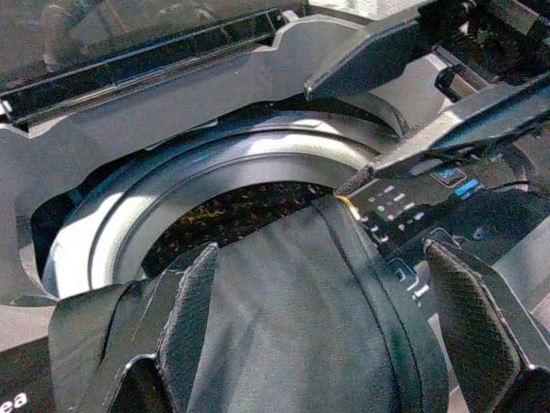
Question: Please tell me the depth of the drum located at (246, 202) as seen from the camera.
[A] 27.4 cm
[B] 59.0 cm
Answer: B

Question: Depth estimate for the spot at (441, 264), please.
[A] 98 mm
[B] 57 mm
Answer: A

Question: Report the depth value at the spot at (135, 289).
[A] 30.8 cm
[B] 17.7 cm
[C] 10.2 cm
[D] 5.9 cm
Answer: B

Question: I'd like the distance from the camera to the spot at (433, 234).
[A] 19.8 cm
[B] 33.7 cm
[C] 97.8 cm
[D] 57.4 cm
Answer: A

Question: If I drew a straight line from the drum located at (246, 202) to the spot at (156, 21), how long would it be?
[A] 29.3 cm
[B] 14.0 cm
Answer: A

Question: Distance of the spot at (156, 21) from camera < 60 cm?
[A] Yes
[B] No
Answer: A

